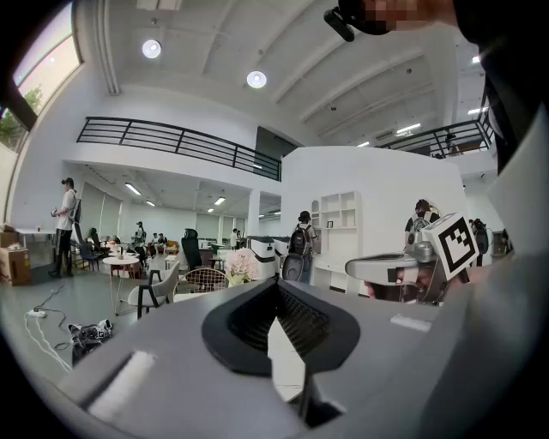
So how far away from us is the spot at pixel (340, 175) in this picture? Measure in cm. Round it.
251 centimetres
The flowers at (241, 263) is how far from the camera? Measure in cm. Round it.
44 centimetres
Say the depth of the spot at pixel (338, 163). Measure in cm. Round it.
257 centimetres
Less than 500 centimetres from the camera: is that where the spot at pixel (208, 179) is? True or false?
true
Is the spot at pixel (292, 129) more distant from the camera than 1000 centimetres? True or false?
false
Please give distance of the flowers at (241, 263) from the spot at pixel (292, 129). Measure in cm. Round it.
612 centimetres
